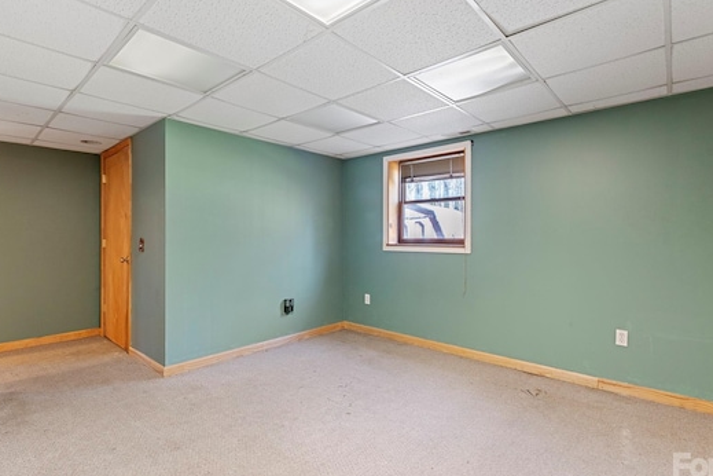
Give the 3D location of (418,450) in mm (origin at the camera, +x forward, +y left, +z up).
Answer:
(2187, -356, -1211)

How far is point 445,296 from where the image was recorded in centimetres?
404

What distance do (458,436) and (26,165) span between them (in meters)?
5.12

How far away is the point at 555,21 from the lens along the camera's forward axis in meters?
1.81

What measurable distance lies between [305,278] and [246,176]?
4.47 ft

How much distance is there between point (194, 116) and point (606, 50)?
3.07 m

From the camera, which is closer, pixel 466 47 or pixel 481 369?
pixel 466 47

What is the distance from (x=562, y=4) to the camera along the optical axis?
1681 mm

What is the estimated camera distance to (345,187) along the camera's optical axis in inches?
199

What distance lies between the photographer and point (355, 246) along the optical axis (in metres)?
4.94

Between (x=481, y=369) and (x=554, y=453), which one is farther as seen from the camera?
(x=481, y=369)

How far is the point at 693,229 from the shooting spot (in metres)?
2.64

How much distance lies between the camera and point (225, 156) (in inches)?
154

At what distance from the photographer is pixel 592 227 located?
3099mm

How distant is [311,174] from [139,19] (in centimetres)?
286

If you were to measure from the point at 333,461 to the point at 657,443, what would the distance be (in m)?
1.90

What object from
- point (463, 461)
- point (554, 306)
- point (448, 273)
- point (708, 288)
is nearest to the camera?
point (463, 461)

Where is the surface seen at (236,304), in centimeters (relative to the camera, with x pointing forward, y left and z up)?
(399, 121, -68)

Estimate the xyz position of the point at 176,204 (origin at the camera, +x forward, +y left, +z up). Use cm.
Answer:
(356, 161, 30)

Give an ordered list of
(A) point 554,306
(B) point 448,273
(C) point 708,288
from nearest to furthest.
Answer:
(C) point 708,288 < (A) point 554,306 < (B) point 448,273

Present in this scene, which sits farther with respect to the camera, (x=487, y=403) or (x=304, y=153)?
(x=304, y=153)

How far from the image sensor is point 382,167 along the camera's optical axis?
464 centimetres

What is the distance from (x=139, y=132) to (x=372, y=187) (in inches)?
98.5
